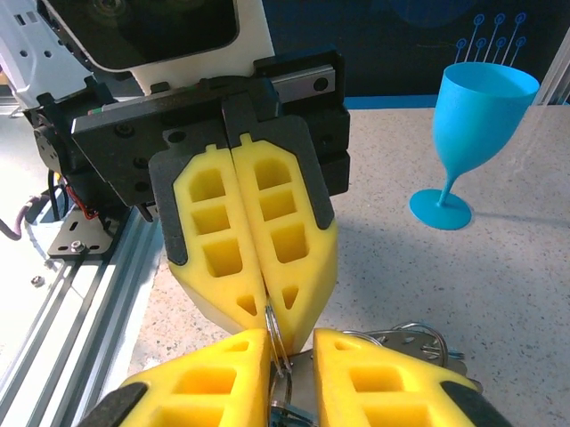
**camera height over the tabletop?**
It's 296 mm up.

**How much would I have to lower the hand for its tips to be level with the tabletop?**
The tips are 207 mm up.

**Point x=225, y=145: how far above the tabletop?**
Its height is 234 mm.

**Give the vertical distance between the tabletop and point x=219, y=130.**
Its height is 235 mm.

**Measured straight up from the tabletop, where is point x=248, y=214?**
It's 225 mm up.

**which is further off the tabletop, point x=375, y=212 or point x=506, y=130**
Point x=506, y=130 is higher.

